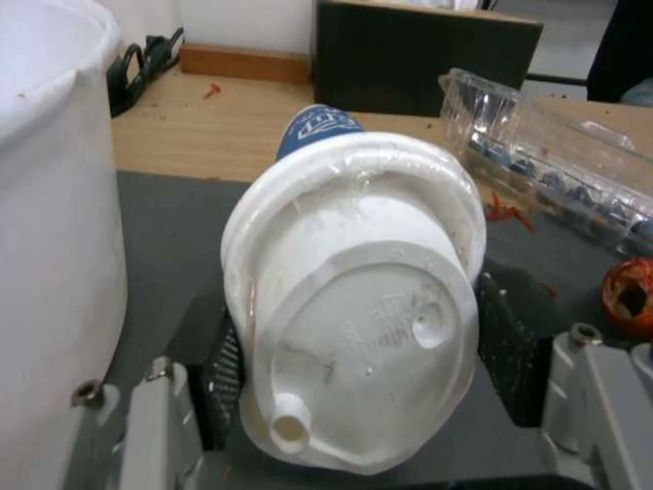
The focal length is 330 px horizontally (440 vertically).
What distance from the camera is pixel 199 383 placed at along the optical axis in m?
0.089

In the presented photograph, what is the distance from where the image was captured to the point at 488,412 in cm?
14.3

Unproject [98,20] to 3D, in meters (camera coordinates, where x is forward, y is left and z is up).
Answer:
(0.134, 0.093, 0.071)

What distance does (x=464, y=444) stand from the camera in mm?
133

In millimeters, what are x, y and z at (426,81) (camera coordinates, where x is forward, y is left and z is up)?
(346, -106, 133)

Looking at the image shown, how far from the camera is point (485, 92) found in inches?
8.36

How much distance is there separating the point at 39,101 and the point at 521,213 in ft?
0.878

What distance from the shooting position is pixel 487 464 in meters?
0.129

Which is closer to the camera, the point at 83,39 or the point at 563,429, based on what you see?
the point at 563,429

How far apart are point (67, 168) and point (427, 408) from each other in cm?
12.4

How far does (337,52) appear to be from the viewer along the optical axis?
1.057 ft

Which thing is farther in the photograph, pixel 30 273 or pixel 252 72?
pixel 252 72

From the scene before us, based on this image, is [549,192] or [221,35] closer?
[549,192]

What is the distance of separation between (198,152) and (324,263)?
0.715 ft

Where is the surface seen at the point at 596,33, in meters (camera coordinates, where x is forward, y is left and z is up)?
(2.196, -1.820, 1.091)

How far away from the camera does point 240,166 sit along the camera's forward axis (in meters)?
0.261

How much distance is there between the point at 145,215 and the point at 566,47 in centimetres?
293.7

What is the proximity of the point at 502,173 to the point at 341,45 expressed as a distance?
0.577ft

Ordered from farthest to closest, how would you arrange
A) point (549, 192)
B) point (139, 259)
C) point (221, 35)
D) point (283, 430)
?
1. point (221, 35)
2. point (549, 192)
3. point (139, 259)
4. point (283, 430)

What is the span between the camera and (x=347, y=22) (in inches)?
12.18

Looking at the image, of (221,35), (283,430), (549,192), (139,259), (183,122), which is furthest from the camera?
(221,35)

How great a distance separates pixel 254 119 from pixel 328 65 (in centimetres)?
8.3

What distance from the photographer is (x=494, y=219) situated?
24.3cm
